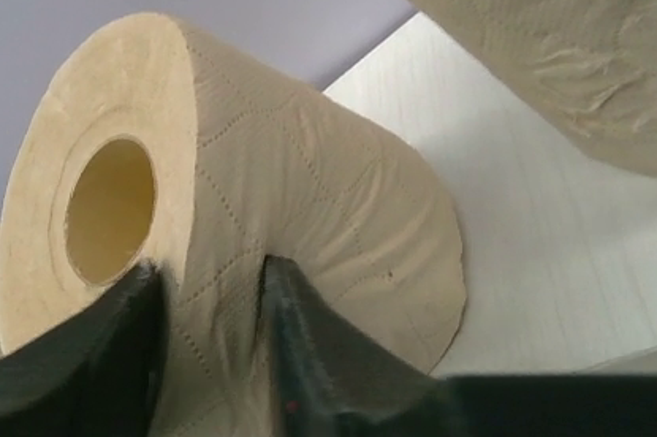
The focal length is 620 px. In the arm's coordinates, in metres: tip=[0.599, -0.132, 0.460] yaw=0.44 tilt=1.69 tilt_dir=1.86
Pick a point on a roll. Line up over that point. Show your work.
Roll: at (171, 152)
Spot straight below the gripper: (213, 270)
Offset right in the picture ~ 0.018 m, after correcting for the viewing angle (in raw pixels, the point is left of the landing spot)
Offset up in the picture ~ 0.007 m
Picture right, in the arm's axes = (cos(yaw), sin(yaw)) = (cos(0.44), sin(0.44)) = (0.905, 0.426)
Picture up, in the arm's axes = (-sin(yaw), cos(yaw)) = (-0.426, 0.905)
Move = offset right * picture right + offset up * picture up = 0.018 * (0.905, 0.426) + 0.007 * (-0.426, 0.905) = (0.013, 0.014) m
Goal = tip + move = (0.599, -0.132) + (0.013, 0.014) = (0.612, -0.118) m
Length of the move = sqrt(0.013**2 + 0.014**2) = 0.019 m
Already lined up (within 0.02 m)? 0.019 < 0.02, so yes
